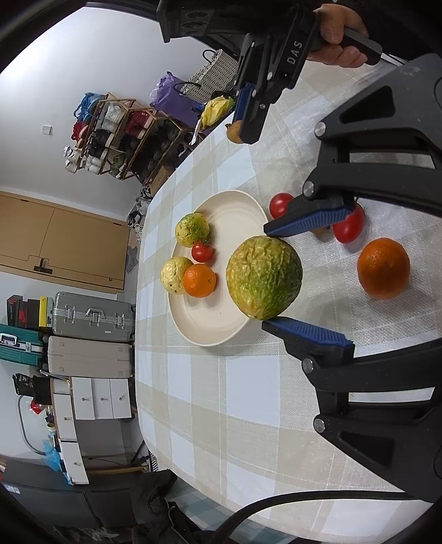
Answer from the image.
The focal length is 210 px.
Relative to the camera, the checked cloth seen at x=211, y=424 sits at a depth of two hundred twenty-seven millimetres.
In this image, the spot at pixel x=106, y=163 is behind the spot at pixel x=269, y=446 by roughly one thousand three hundred thirty-eight millimetres.
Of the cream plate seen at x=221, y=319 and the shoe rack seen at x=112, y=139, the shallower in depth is the cream plate.
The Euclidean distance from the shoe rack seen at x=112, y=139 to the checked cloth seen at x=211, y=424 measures one thousand six hundred fifty-one millimetres.
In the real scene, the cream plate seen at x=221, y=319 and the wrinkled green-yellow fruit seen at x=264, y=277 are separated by one hundred fifty-seven millimetres, point to point.
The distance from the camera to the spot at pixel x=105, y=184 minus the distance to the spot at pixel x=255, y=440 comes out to one thousand six hundred eighty-seven millimetres.
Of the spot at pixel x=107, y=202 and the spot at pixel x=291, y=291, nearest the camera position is the spot at pixel x=291, y=291.
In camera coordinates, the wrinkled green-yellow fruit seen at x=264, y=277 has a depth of one hundred two millimetres.
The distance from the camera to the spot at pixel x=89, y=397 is one thousand one hundred sixty-seven millimetres.
